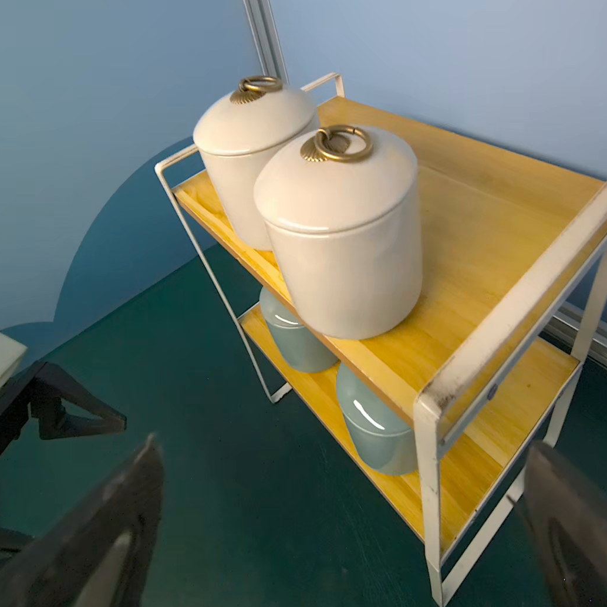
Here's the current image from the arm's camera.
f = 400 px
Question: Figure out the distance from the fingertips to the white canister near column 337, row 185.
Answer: 9.8 cm

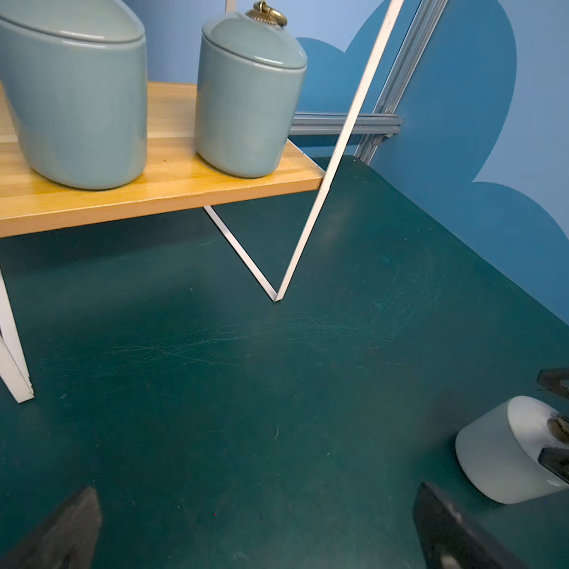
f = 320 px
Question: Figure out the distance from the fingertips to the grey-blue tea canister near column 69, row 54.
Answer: 19.0 cm

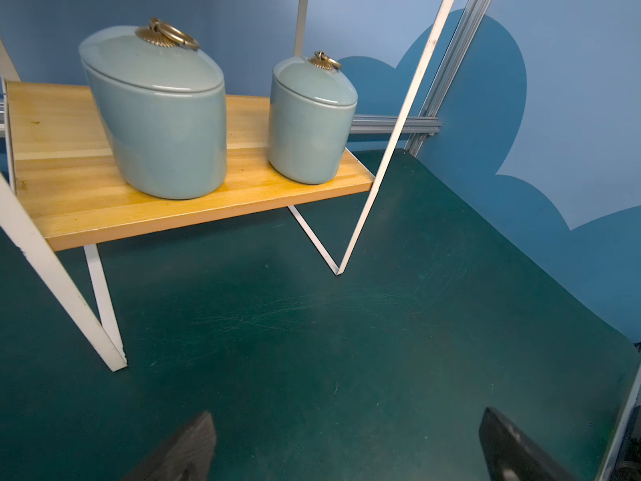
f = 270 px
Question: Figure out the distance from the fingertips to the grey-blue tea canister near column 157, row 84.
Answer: 18.5 cm

